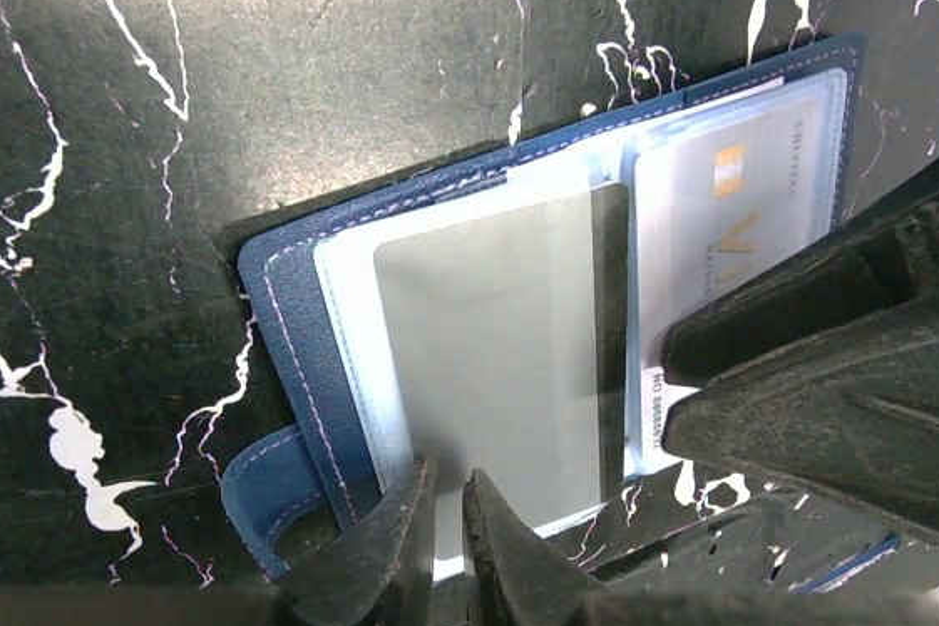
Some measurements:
find the forward offset of the card holder at 454,317 from the fingertips along the approach axis
0.019m

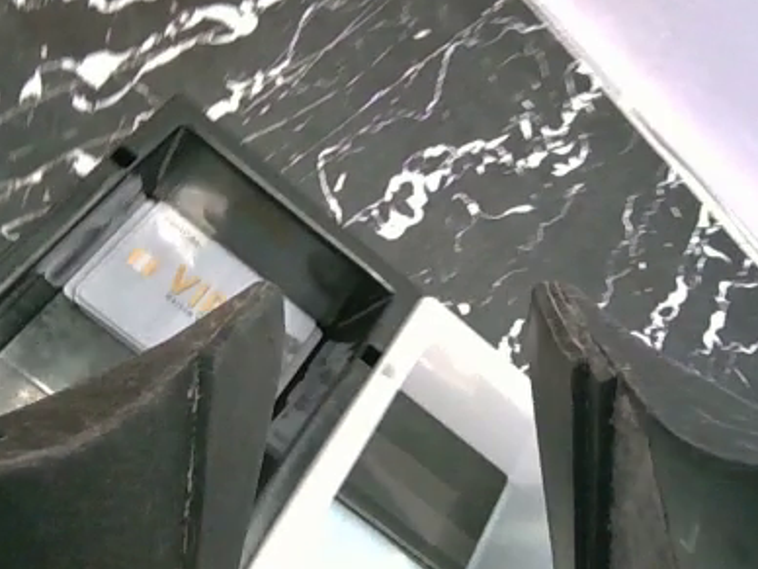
find the forward offset of the white credit card at 161,274 from the fingertips along the approach axis
0.103m

